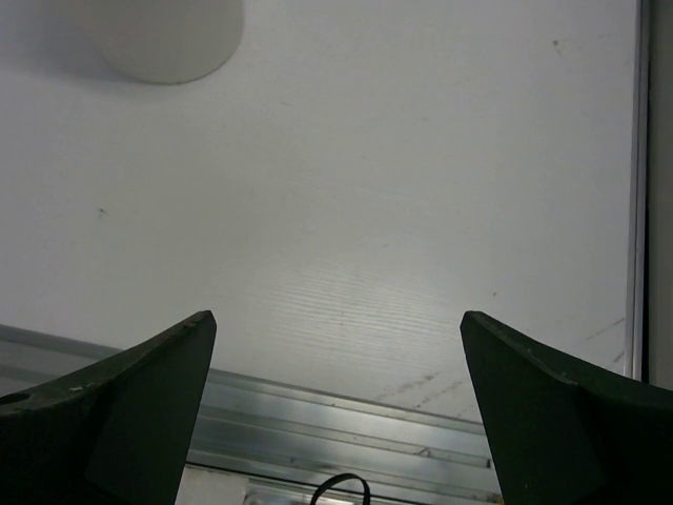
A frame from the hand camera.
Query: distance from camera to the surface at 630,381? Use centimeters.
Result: Its depth is about 8.0 centimeters.
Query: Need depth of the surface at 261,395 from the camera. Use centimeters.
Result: About 36.3 centimeters from the camera.
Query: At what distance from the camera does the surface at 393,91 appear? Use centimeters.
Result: About 44.6 centimeters from the camera.
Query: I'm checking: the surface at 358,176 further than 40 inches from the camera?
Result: no
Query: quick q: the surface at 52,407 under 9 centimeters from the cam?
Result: yes
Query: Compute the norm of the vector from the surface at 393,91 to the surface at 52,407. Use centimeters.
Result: Roughly 44.1 centimeters.
